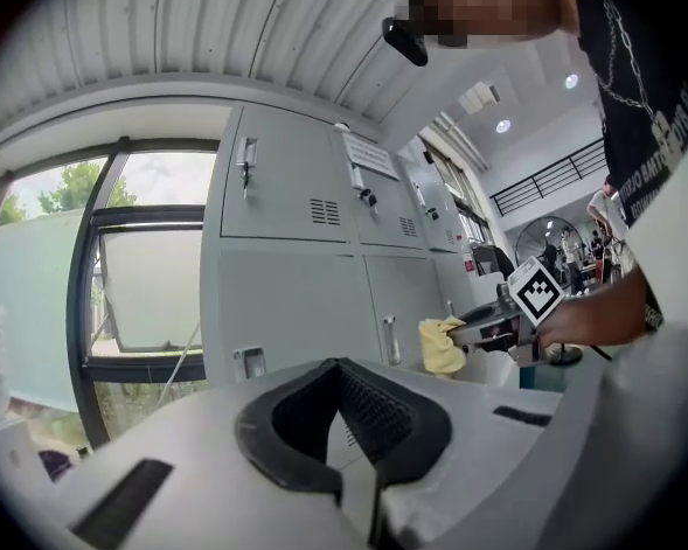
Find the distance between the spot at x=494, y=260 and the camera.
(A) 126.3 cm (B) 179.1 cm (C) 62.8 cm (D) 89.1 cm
(B) 179.1 cm
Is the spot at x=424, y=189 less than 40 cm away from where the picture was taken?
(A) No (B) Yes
(A) No
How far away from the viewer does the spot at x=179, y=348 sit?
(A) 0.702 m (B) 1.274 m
(A) 0.702 m
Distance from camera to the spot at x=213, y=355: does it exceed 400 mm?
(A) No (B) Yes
(A) No
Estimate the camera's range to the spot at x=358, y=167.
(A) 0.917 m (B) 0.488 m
(B) 0.488 m
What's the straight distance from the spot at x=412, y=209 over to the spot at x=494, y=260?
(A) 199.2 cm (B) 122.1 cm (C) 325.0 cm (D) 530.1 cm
(A) 199.2 cm
